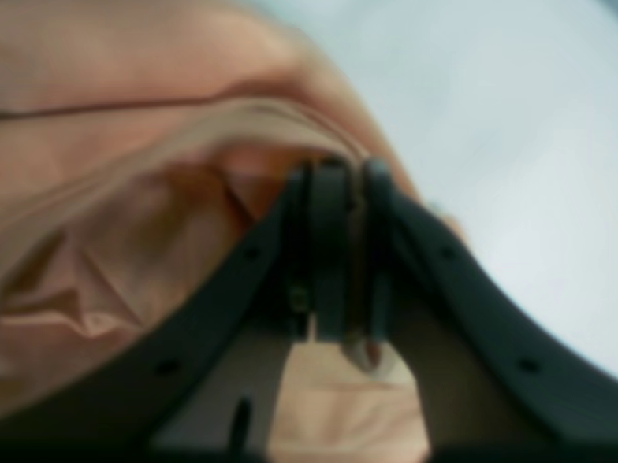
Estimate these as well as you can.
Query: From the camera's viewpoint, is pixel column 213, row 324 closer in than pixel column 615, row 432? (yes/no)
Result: no
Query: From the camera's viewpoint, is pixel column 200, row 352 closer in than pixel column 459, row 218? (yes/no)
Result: yes
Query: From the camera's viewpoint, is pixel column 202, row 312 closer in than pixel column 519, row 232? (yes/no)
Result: yes
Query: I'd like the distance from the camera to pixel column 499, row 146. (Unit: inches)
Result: 9.2
